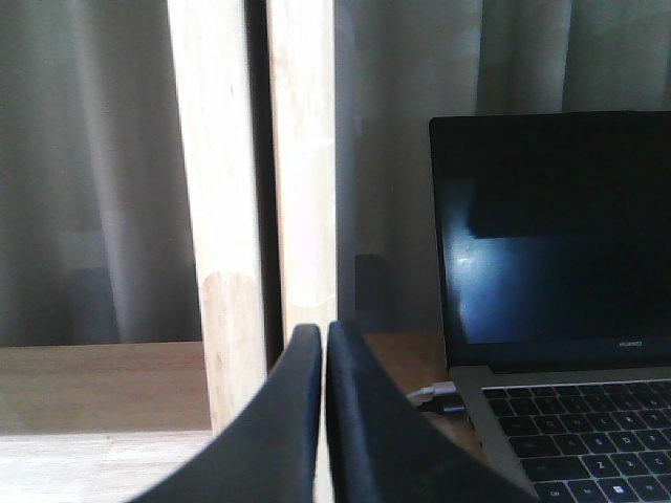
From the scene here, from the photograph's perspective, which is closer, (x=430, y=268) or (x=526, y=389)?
(x=526, y=389)

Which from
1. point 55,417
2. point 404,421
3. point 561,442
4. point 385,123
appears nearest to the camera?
point 404,421

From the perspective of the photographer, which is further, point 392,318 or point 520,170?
point 392,318

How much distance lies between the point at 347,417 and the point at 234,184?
99 millimetres

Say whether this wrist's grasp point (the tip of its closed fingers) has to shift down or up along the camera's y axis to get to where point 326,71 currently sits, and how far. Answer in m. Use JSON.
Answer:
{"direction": "up", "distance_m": 0.081}

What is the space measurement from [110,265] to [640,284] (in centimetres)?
50.0

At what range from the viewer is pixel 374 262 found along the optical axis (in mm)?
545

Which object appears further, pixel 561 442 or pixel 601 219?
pixel 601 219

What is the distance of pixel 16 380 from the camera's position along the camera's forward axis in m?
0.44

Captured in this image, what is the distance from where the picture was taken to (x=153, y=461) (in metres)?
0.35

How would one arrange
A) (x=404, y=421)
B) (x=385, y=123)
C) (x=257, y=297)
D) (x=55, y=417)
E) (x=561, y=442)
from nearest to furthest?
(x=404, y=421) → (x=257, y=297) → (x=561, y=442) → (x=55, y=417) → (x=385, y=123)

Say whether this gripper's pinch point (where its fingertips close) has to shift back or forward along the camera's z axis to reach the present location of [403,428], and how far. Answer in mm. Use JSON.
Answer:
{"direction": "back", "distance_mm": 45}

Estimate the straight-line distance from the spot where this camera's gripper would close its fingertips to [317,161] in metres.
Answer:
0.07

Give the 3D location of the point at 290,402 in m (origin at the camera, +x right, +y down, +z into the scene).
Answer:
(-0.005, 0.028, 0.082)

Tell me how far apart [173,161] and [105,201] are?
0.08m

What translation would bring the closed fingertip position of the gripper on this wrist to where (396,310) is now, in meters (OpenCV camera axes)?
(0.081, 0.058, 0.434)

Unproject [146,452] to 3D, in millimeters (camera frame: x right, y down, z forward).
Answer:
(-119, 152, 355)

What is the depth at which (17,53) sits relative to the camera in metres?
0.50

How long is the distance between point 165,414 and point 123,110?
29.0 centimetres

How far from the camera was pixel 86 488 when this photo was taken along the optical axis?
0.33 meters

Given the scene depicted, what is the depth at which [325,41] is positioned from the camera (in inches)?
6.51

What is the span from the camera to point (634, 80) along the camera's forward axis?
20.50 inches

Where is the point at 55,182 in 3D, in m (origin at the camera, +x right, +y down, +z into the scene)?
(-0.270, -0.047, 0.528)

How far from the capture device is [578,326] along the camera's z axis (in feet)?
1.40

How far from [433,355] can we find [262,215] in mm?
321

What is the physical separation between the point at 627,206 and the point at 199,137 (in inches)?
15.60

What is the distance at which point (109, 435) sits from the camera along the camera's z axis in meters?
0.37
